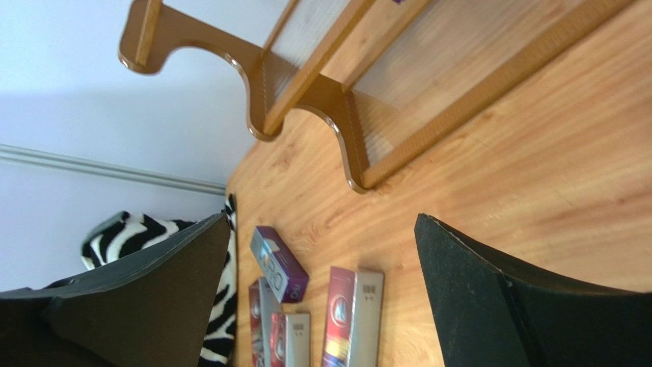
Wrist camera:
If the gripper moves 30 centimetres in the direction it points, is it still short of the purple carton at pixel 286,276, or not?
No.

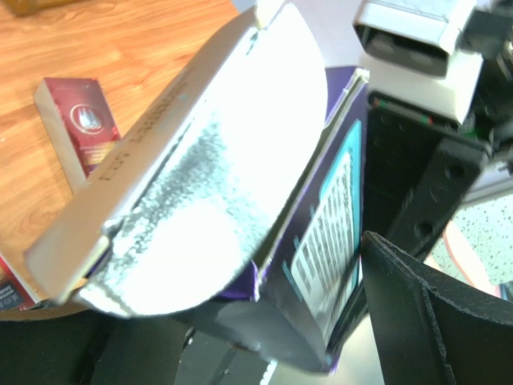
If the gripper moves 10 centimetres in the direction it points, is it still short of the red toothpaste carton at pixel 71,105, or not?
Yes.

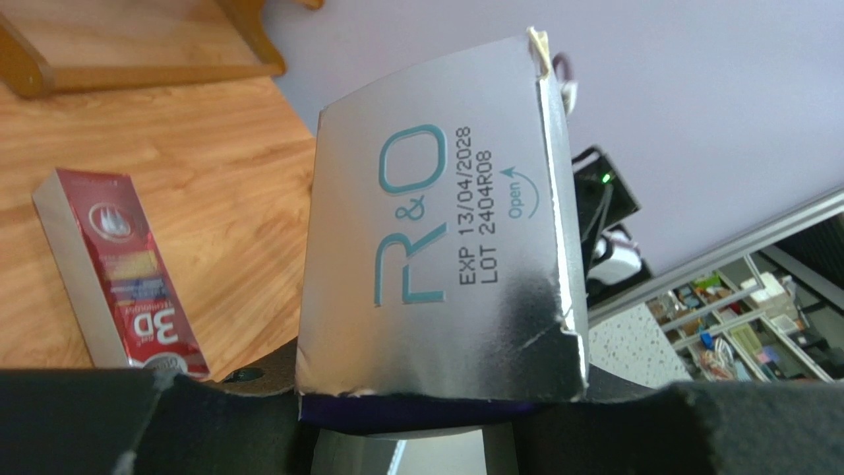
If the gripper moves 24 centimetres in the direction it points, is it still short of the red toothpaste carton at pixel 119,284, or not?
No.

